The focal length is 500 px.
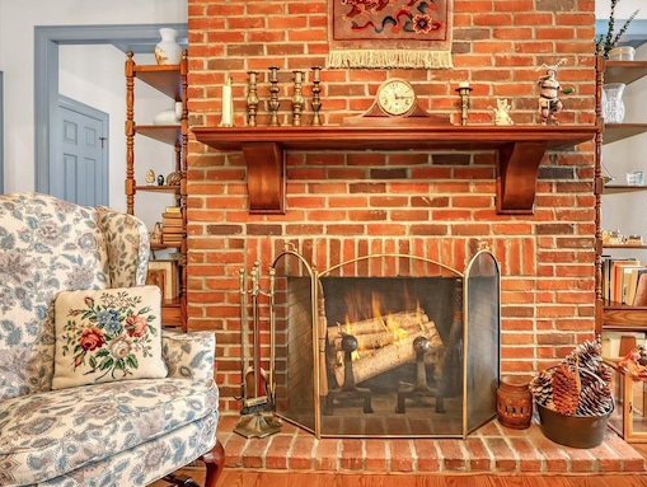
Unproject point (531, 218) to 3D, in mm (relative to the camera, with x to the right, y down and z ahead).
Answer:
(985, -120, 2290)

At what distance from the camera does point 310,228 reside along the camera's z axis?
236 cm

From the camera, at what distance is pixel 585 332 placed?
2286 millimetres

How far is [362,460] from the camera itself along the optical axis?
77.3 inches

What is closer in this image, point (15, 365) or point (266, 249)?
point (15, 365)

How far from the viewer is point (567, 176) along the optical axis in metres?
2.29

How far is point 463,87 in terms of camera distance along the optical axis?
218cm

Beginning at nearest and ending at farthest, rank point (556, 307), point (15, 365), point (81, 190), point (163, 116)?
point (15, 365), point (556, 307), point (163, 116), point (81, 190)

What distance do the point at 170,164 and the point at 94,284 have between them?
358cm

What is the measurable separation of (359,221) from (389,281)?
35 centimetres

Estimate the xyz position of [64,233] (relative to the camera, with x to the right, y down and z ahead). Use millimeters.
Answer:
(-954, -39, 1880)

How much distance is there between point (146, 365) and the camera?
5.74 ft

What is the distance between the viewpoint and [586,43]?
88.0 inches

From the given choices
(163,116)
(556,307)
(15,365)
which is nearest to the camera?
(15,365)

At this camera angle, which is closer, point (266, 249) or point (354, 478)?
point (354, 478)

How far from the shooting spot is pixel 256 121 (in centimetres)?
236

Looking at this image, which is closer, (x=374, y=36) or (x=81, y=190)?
(x=374, y=36)

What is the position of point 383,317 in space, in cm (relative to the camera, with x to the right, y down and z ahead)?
(26, 32, 215)

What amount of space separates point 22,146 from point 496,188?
3014 millimetres

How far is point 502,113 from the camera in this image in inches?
85.1

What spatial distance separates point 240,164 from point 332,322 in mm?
868

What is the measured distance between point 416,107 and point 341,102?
361 millimetres

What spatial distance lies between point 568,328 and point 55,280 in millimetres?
2176
